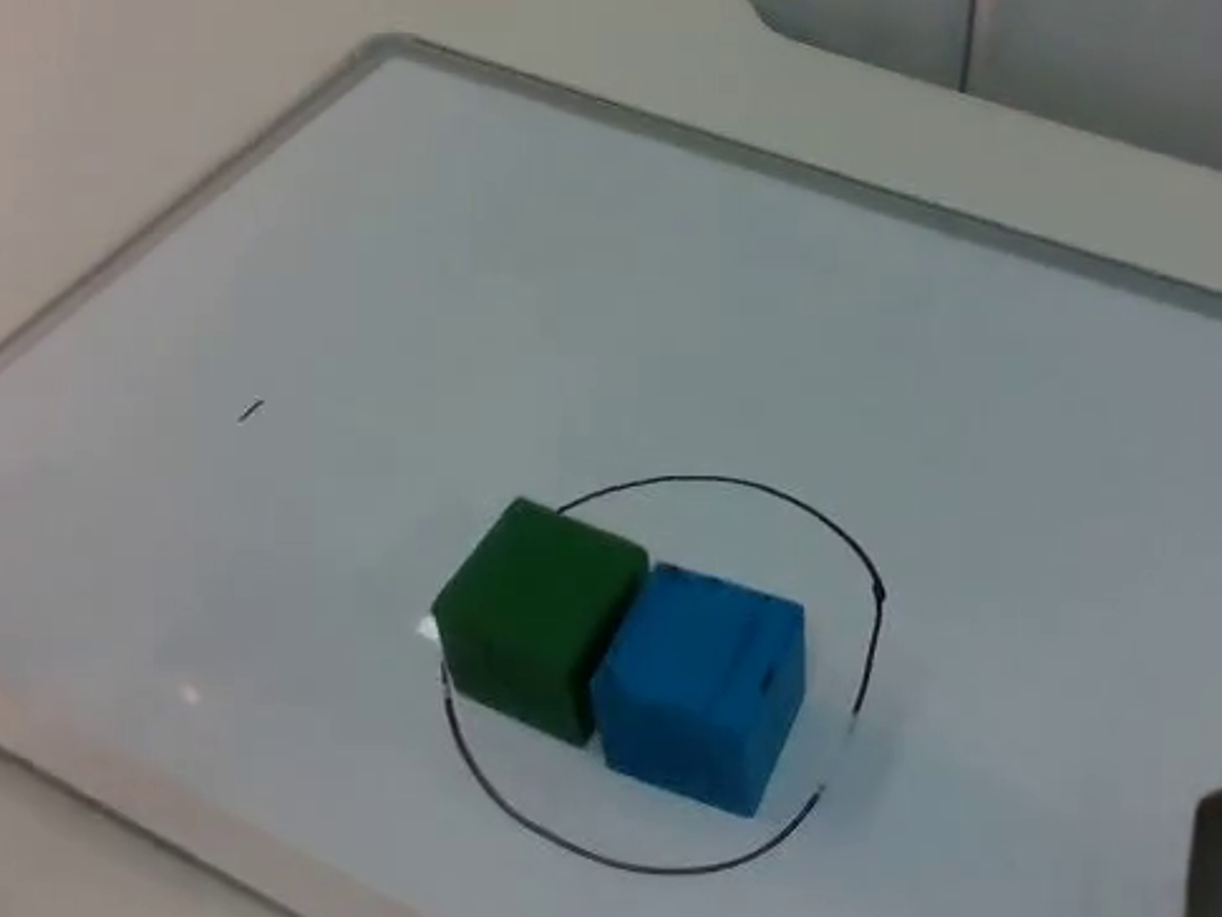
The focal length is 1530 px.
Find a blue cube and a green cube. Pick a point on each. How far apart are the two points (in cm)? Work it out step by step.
Blue cube: pixel (699, 686), depth ≈ 44.7 cm
Green cube: pixel (530, 610), depth ≈ 46.7 cm
Gap in the image plane ≈ 5.5 cm
Depth gap = 46.7 - 44.7 = 2.0 cm
Distance = sqrt(gap in the image plane^2 + depth gap^2) = sqrt(5.5^2 + 2.0^2) = 5.9 cm
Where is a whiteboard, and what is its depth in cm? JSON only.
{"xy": [1198, 547], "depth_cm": 54.2}
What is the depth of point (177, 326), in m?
0.632
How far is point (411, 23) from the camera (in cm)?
78.1
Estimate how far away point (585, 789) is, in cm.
48.3
